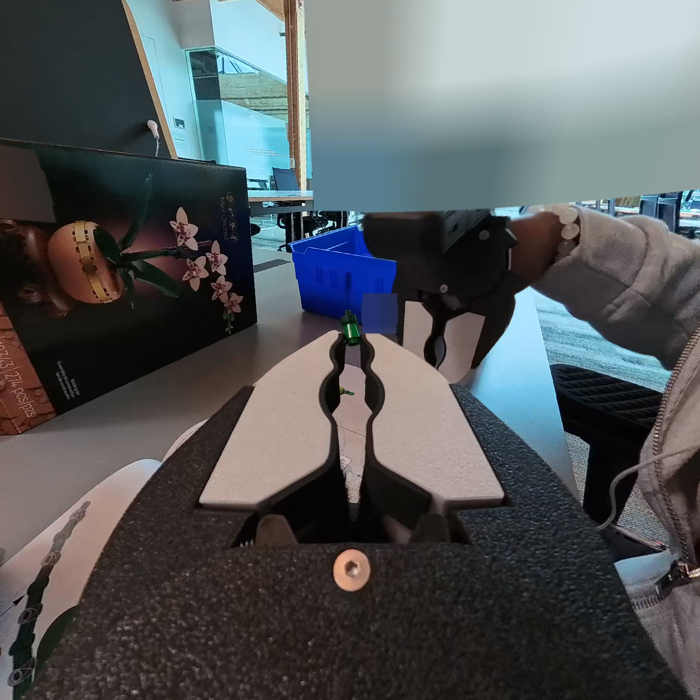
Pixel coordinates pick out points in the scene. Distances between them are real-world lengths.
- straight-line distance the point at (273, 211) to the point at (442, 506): 288.0 cm.
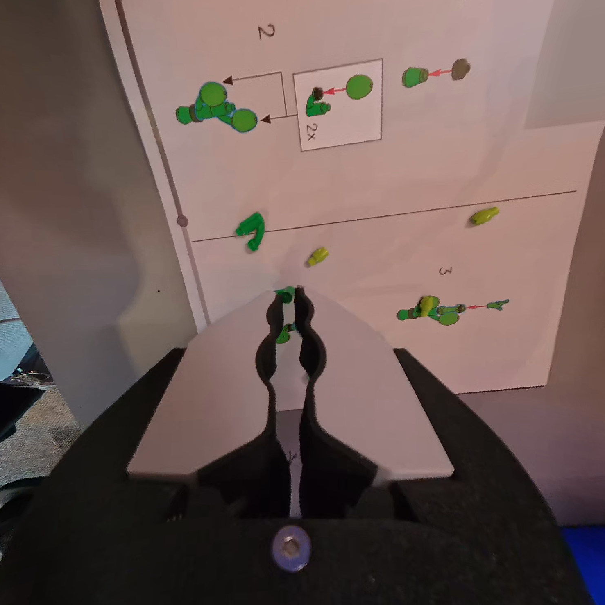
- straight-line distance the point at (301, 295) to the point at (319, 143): 6.2 cm.
